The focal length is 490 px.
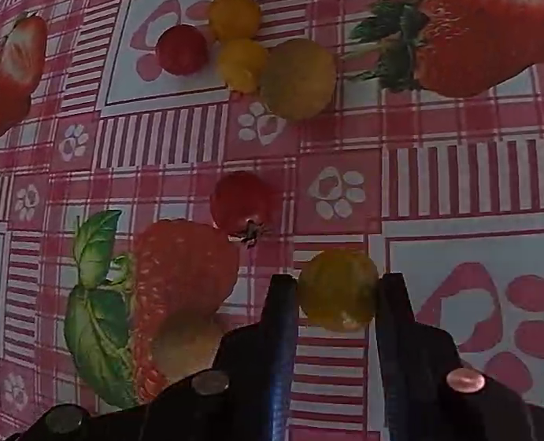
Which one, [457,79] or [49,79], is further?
[49,79]

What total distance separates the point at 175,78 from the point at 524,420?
0.18 metres

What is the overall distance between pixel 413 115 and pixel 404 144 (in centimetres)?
1.1

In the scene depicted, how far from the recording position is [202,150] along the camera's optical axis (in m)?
0.19

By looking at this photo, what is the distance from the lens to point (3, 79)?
251mm

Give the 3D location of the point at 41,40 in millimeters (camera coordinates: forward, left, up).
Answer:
(245, 137, 99)

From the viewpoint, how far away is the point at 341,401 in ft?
0.49

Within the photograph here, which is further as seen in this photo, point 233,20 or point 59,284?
point 59,284

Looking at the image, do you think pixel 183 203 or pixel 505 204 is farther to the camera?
pixel 183 203

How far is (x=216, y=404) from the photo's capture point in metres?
0.08

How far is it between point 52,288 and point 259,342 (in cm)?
14.9

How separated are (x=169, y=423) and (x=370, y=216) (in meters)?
0.10

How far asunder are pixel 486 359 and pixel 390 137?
8.0 cm

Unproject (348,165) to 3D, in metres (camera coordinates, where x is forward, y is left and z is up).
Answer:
(0.162, -0.026, 0.019)

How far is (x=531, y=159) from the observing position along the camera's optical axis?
138 mm

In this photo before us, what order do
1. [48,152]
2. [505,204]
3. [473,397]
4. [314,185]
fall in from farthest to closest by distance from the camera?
[48,152] → [314,185] → [505,204] → [473,397]

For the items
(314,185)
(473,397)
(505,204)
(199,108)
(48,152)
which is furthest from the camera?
(48,152)

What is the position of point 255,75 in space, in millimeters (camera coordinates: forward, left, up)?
(172, 7, 53)

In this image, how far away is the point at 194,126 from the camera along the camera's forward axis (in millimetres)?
190

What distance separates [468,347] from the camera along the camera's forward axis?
13.7 centimetres

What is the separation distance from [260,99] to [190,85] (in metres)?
0.04

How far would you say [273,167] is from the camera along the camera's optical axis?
0.567ft

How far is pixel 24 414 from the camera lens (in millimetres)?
201
